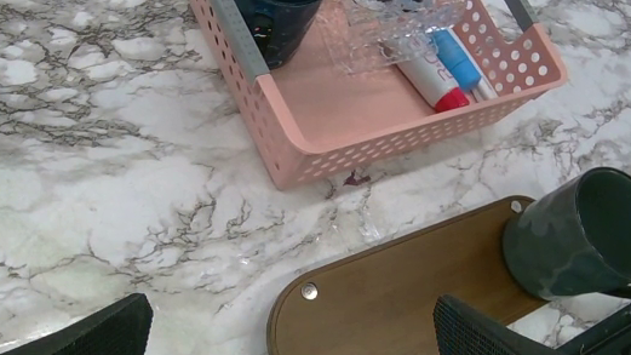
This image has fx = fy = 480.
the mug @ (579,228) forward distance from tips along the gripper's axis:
14.1 cm
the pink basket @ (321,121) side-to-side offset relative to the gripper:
right 1.5 cm
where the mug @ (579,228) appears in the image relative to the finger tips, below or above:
above
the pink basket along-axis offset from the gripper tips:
27.3 cm
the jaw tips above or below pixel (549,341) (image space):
above
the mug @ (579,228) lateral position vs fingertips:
right 19.5 cm
